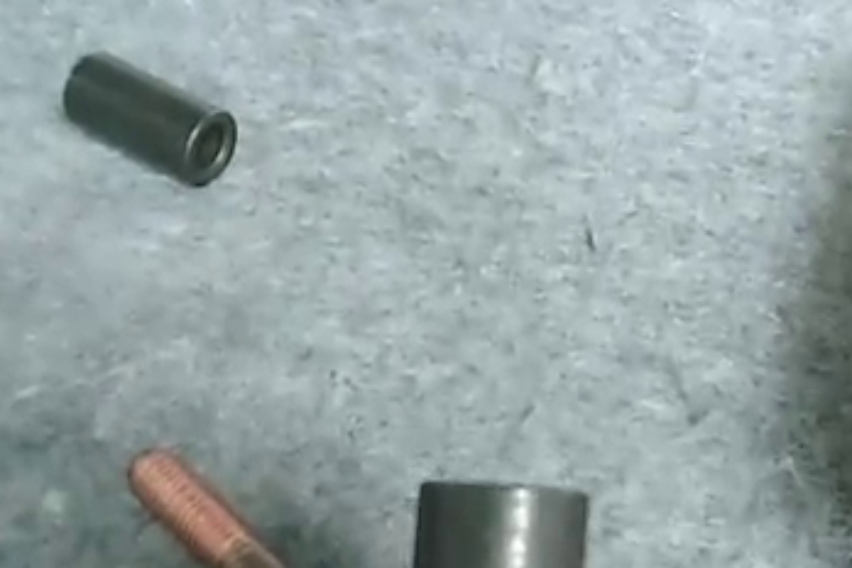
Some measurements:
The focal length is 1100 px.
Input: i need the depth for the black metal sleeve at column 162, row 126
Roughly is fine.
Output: About 24 cm.
